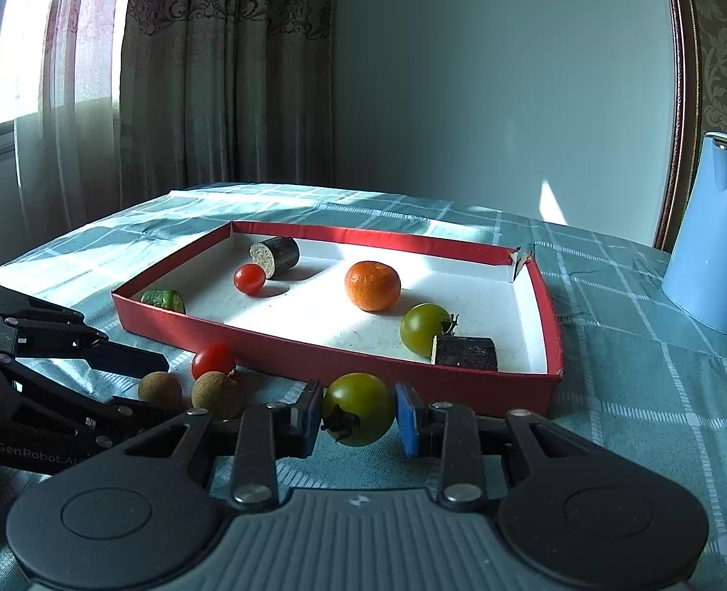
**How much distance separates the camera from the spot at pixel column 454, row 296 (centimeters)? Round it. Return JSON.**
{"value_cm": 31}

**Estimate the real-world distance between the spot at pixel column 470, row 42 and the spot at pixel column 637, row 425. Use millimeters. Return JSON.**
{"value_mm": 1170}

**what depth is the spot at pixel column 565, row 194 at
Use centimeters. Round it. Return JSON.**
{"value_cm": 92}

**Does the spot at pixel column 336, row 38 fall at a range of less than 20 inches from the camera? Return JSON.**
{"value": false}

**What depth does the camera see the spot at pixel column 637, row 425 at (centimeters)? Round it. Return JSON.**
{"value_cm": 17}

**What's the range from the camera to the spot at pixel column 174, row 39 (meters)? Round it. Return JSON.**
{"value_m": 0.73}

